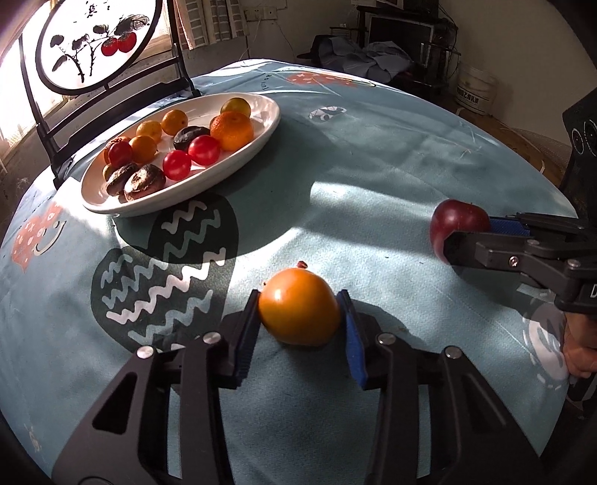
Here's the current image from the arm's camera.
If you numbered the red tomato at pixel (204, 149) and the large orange persimmon-like fruit at pixel (299, 310) from right to left, which would get number 1: the large orange persimmon-like fruit at pixel (299, 310) or the red tomato at pixel (204, 149)?
a) the red tomato b) the large orange persimmon-like fruit
b
Would the red tomato at pixel (204, 149) be right of centre in a horizontally flipped copy of this image?
a) no b) yes
b
If the camera may only move in a straight line, which of the large orange persimmon-like fruit at pixel (299, 310) or the red tomato at pixel (204, 149) is the shorter trip to bump?
a) the large orange persimmon-like fruit b) the red tomato
a
